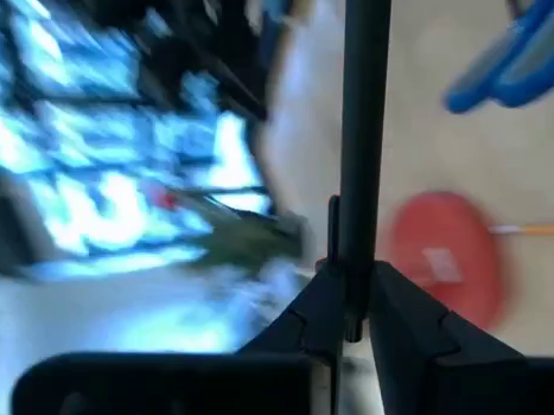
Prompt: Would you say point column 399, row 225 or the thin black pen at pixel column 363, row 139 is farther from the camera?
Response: From the camera's viewpoint, the farther of point column 399, row 225 and the thin black pen at pixel column 363, row 139 is point column 399, row 225.

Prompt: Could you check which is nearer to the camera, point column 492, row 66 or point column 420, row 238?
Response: When point column 492, row 66 and point column 420, row 238 are compared by distance to the camera, the closer is point column 492, row 66.

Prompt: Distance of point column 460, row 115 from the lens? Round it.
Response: The range from the camera to point column 460, row 115 is 13 inches.

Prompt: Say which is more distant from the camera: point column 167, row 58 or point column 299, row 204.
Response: Of point column 167, row 58 and point column 299, row 204, the more distant from the viewpoint is point column 299, row 204.

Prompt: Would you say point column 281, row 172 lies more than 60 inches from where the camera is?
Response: no

